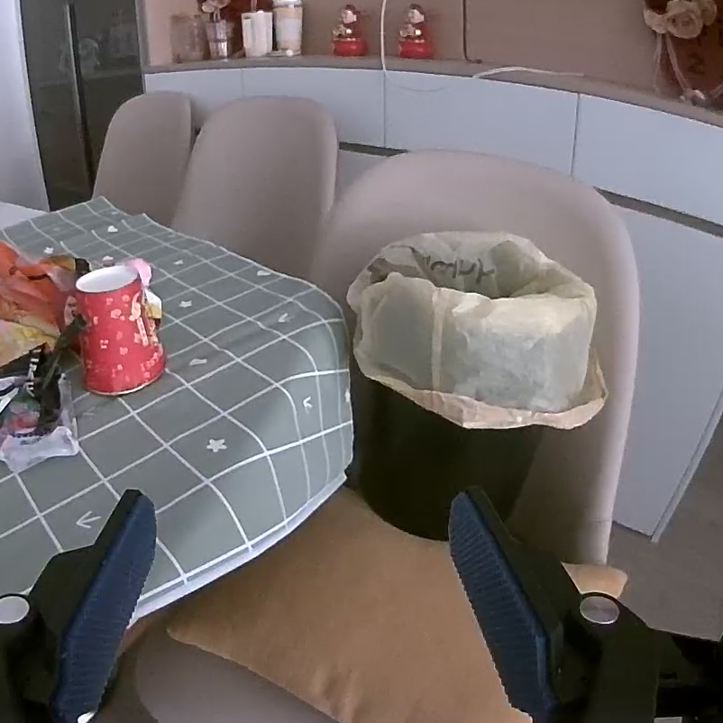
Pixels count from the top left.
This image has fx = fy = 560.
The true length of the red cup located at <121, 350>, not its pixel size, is 97 mm.
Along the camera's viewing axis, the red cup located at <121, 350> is 405 mm out.
